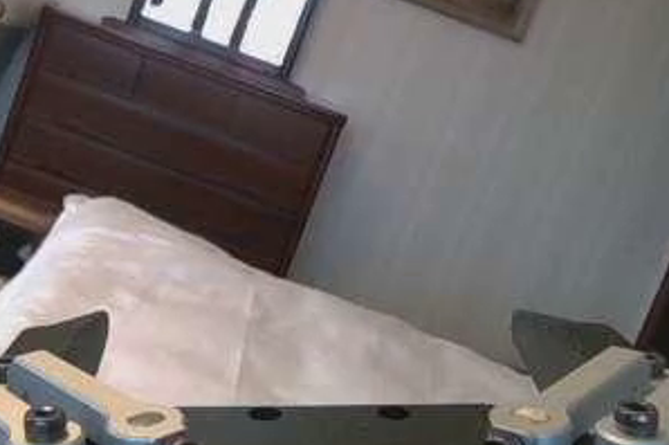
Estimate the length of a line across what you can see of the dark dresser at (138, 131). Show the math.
Real size ≈ 114.7 cm
Endpoints: (18, 90), (318, 192)
Apparent size = √((318 - 18)² + (192 - 90)²) = 317 px
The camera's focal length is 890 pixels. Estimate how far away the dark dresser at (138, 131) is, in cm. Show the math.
Distance = focal length · real size / apparent size = 890 · 114.7 / 317 = 322.0 cm
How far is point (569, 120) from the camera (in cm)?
369.4
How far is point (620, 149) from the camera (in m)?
3.706
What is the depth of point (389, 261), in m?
3.742
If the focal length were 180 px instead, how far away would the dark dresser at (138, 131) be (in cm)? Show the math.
Distance = focal length · real size / apparent size = 180 · 114.7 / 317 = 65.1 cm
